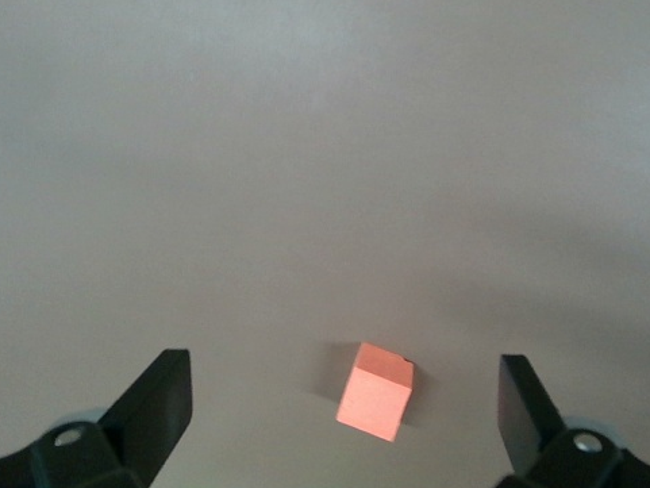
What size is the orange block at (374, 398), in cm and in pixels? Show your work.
Actual span ≈ 8.4 cm
Edges: (362, 432), (392, 352)
Apparent span = √((392 - 362)² + (432 - 352)²) = 85 px
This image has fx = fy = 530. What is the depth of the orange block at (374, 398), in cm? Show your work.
Distance from the camera = focal length · actual span / apparent span = 530 · 8.4 / 85 = 52.4 cm
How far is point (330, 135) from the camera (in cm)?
54.4
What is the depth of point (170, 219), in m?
0.57
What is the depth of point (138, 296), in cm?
59.0
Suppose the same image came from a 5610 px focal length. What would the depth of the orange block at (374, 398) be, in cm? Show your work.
Distance from the camera = focal length · actual span / apparent span = 5610 · 8.4 / 85 = 554.4 cm
